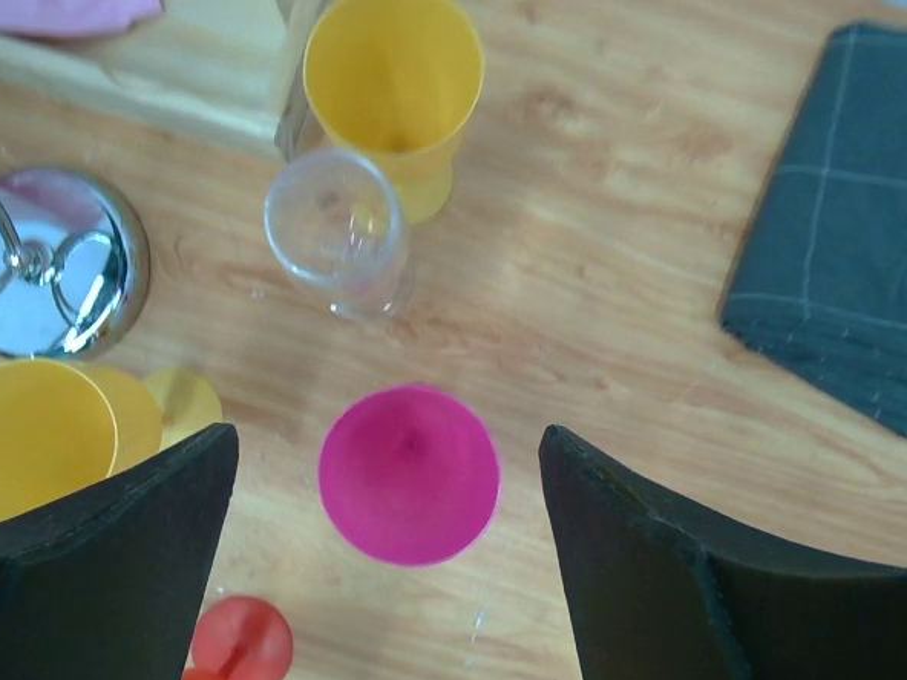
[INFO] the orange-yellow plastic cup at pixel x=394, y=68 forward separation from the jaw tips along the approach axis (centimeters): 26
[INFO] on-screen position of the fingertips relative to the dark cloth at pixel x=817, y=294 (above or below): below
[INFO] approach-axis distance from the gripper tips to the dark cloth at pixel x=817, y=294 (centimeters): 22
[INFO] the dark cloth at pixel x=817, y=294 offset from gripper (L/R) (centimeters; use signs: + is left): -29
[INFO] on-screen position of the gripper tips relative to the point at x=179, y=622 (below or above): above
